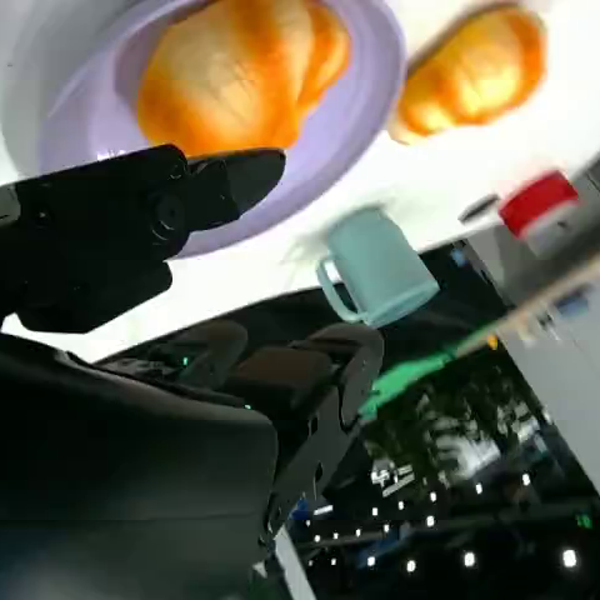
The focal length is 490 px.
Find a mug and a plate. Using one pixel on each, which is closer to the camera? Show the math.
Mug: pixel (389, 281), depth ≈ 45.0 cm
Plate: pixel (91, 124), depth ≈ 21.9 cm
Comparison: 21.9 < 45.0
Answer: plate
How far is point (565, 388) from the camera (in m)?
2.21
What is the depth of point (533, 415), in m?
3.69
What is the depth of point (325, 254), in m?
0.52
